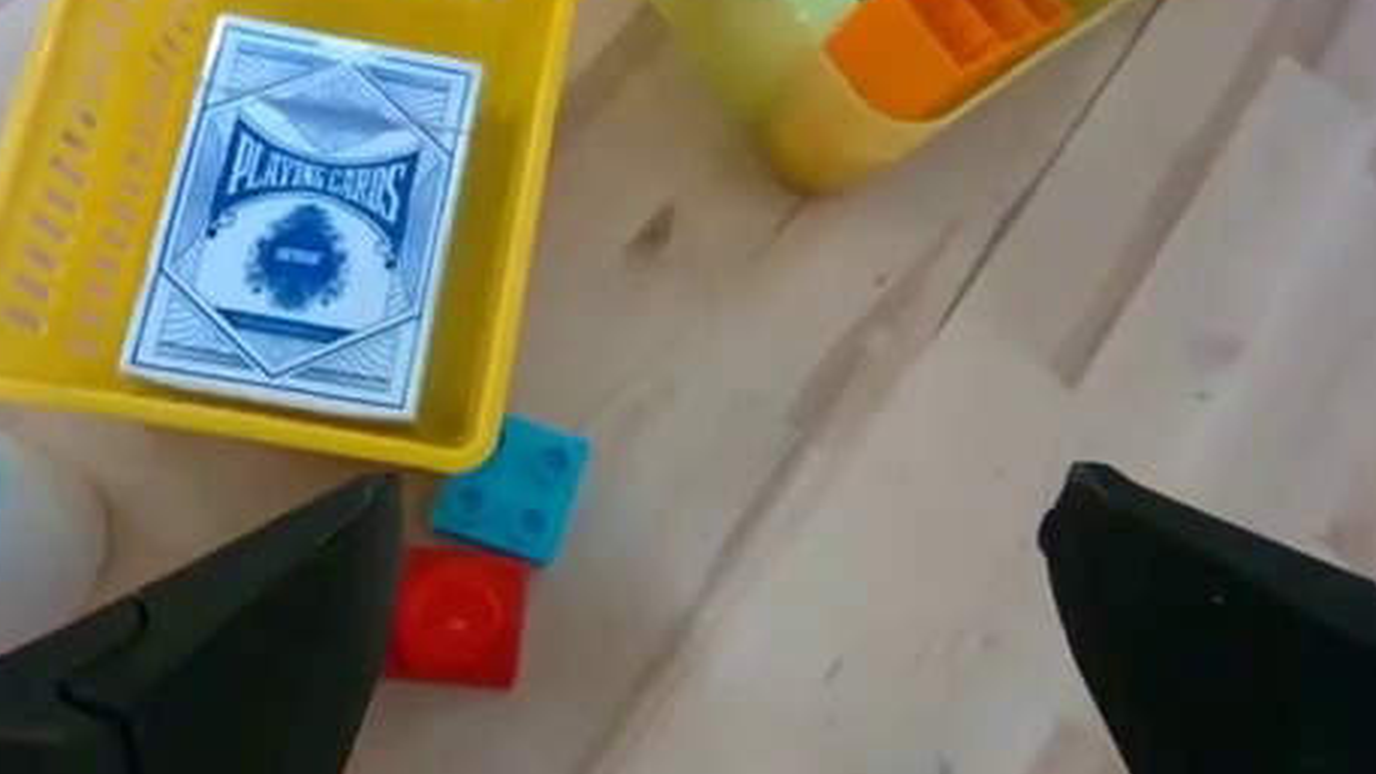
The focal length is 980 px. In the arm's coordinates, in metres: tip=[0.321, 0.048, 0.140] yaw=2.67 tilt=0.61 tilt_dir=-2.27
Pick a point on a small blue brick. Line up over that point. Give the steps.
Small blue brick: pixel (501, 510)
Spot straight below the gripper: (582, 551)
Error right in the picture ≈ -0.022 m
Error up in the picture ≈ 0.010 m
Picture right, in the arm's axes = (cos(yaw), sin(yaw)) = (cos(2.67), sin(2.67)) = (-0.891, 0.454)
Picture up, in the arm's axes = (-sin(yaw), cos(yaw)) = (-0.454, -0.891)
Move = error right · picture right + error up · picture up = -0.022 · (-0.891, 0.454) + 0.010 · (-0.454, -0.891) = (0.015, -0.019) m
Target = tip + move = (0.321, 0.048) + (0.015, -0.019) = (0.336, 0.029) m
Distance to move = √(0.015² + (-0.019)²) = 0.024 m
Lined up before moving (within 0.02 m)? 0.024 ≥ 0.02, so no
